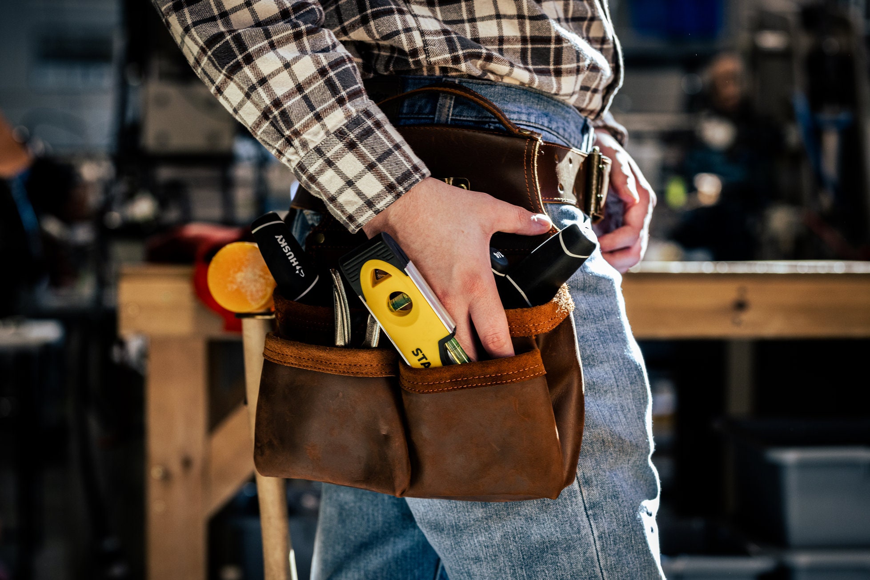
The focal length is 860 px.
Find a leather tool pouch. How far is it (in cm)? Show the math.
Pixel: (445, 402)
Endpoints: (362, 485), (564, 148)
Size in pixels = √((564 - 362)² + (485 - 148)²) = 393 px
Real size ≈ 31.7 cm
Distance from the camera = focal length · real size / size in pixels = 860 · 31.7 / 393 = 69.4 cm
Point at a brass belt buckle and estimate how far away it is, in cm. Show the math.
Pixel: (596, 184)
Endpoints: (593, 222), (599, 148)
Size in pixels = √((599 - 593)² + (222 - 148)²) = 74 px
Real size ≈ 7.0 cm
Distance from the camera = focal length · real size / size in pixels = 860 · 7.0 / 74 = 81.4 cm
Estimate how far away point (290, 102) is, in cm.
70.0
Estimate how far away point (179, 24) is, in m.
0.714
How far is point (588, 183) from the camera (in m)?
0.798
